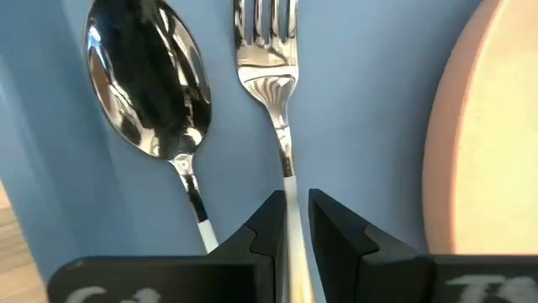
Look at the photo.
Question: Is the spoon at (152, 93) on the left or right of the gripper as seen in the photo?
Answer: left

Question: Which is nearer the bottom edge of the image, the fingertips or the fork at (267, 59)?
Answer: the fingertips

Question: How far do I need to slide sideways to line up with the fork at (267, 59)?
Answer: left 12 millimetres

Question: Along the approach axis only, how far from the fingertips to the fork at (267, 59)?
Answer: about 14 millimetres

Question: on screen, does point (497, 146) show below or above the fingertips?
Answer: above

